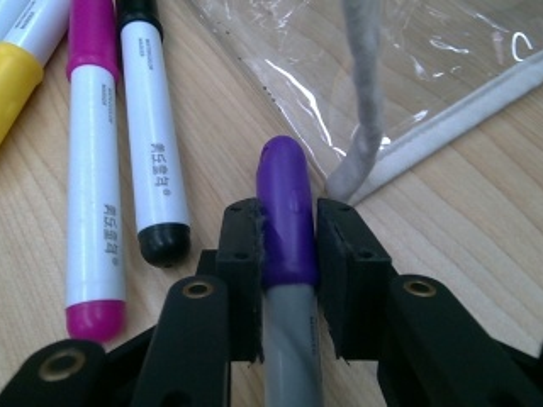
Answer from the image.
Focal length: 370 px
How far is the spot at pixel (173, 204) from me, looking through this camera? In cm, please.
10.4 centimeters
Is the spot at pixel (358, 265) further back in the scene than the spot at pixel (100, 85)? True or false?
false
Depth reading at the spot at pixel (396, 156)? In cm, please.
12.5 centimeters
Depth of the spot at pixel (139, 126) from the viewer? In cm, please.
11.4 centimeters
